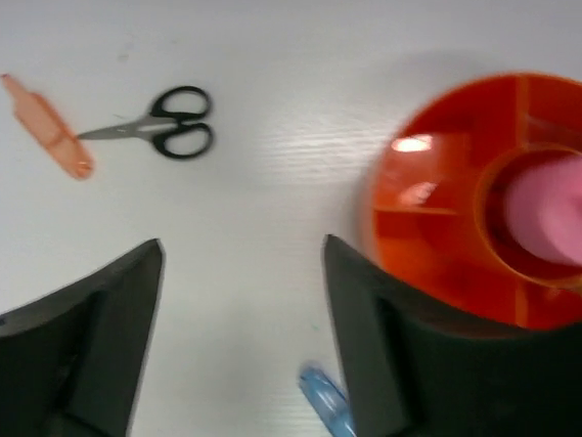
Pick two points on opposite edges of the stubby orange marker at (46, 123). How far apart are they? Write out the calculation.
True size: about 2.7 cm
Endpoints: (33, 135), (58, 114)
Size in the image = sqrt((58 - 33)^2 + (135 - 114)^2) = 33 px
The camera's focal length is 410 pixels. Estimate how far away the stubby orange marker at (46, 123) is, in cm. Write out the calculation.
Depth = focal length * true size / size in the image = 410 * 2.7 / 33 = 33.5 cm
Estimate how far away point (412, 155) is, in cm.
28.0
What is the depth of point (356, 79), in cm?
30.8
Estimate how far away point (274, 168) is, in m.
0.310
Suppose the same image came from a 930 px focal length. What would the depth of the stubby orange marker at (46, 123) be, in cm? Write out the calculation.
Depth = focal length * true size / size in the image = 930 * 2.7 / 33 = 76.1 cm
